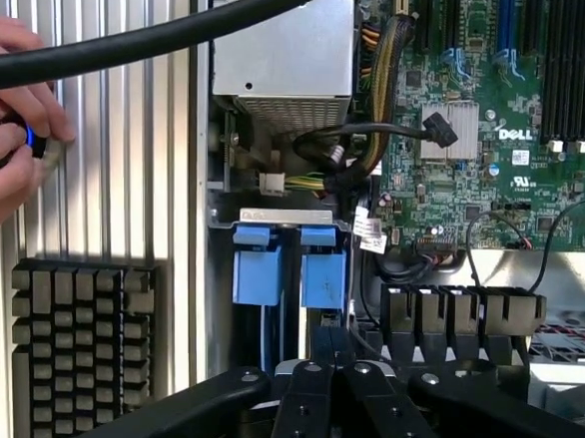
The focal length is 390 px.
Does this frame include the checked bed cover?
No

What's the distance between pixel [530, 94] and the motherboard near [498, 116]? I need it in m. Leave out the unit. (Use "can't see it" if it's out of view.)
0.03

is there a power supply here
Yes

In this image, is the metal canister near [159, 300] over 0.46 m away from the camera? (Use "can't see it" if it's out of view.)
can't see it

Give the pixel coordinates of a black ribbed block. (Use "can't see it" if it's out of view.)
[80, 354]

